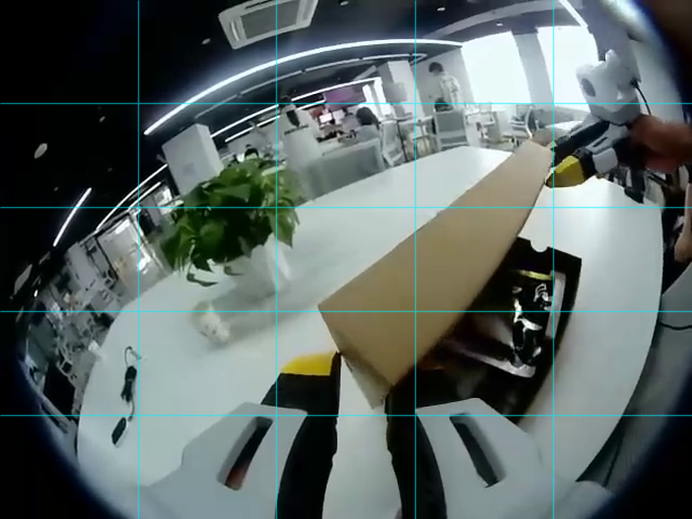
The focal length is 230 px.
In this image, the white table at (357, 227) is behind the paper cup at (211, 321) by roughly 271 millimeters.
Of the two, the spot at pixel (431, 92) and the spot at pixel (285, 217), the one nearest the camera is the spot at pixel (285, 217).
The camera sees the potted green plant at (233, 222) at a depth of 385 millimeters.
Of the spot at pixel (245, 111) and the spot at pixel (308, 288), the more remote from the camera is the spot at pixel (245, 111).
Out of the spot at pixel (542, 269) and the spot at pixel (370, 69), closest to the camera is the spot at pixel (542, 269).
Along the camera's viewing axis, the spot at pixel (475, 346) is 206 millimeters out.
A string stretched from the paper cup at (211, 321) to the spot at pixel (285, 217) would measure 267 millimeters.
